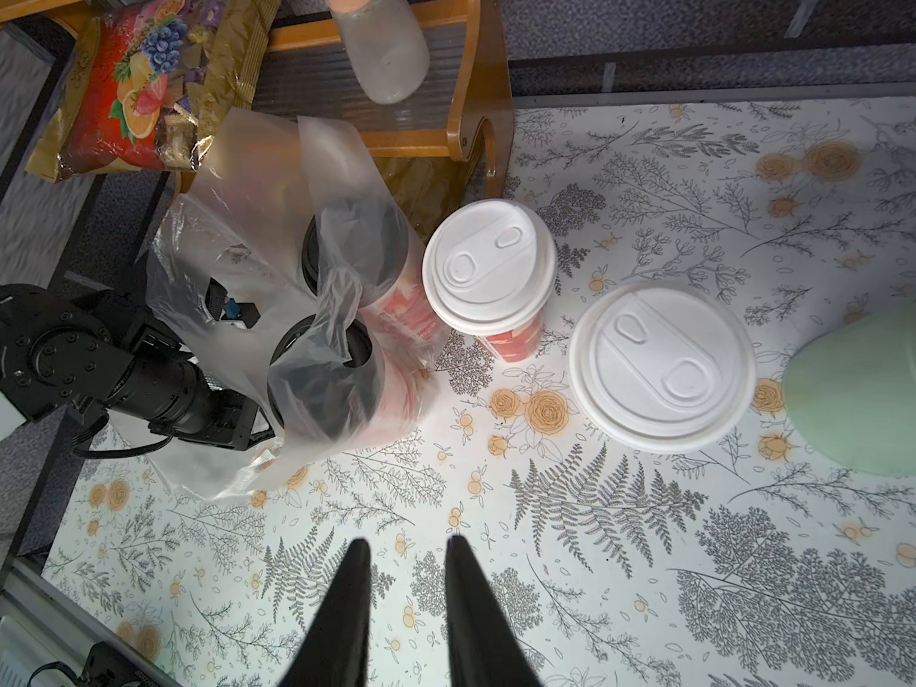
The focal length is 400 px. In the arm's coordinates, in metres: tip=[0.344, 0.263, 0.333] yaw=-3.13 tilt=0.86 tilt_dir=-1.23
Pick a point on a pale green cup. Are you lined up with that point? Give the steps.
Pale green cup: at (880, 391)
Where the gripper would land, going straight down: (521, 501)
Gap right in the image ≈ 0.219 m
Gap up in the image ≈ 0.065 m
Image right, in the arm's axes = (cos(yaw), sin(yaw)) = (cos(-3.13), sin(-3.13)) = (-1.000, -0.012)
Image up, in the arm's axes = (-sin(yaw), cos(yaw)) = (0.012, -1.000)
Move = gap right × image right + gap up × image up = 0.219 × (-1.000, -0.012) + 0.065 × (0.012, -1.000) = (-0.218, -0.068) m
Goal = tip + move = (0.344, 0.263) + (-0.218, -0.068) = (0.126, 0.195) m
Distance to move = √((-0.218)² + (-0.068)²) = 0.228 m
Lined up (within 0.02 m)? 0.228 ≥ 0.02, so no
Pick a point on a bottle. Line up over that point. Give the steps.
Bottle: at (382, 49)
Where the gripper would land, going straight down: (521, 501)
Gap right in the image ≈ -0.061 m
Gap up in the image ≈ 0.318 m
Image right, in the arm's axes = (cos(yaw), sin(yaw)) = (cos(-3.13), sin(-3.13)) = (-1.000, -0.012)
Image up, in the arm's axes = (-sin(yaw), cos(yaw)) = (0.012, -1.000)
Move = gap right × image right + gap up × image up = -0.061 × (-1.000, -0.012) + 0.318 × (0.012, -1.000) = (0.065, -0.317) m
Goal = tip + move = (0.344, 0.263) + (0.065, -0.317) = (0.409, -0.054) m
Distance to move = √(0.065² + (-0.317)²) = 0.324 m
Lined up to begin with (within 0.02 m)? 0.324 ≥ 0.02, so no
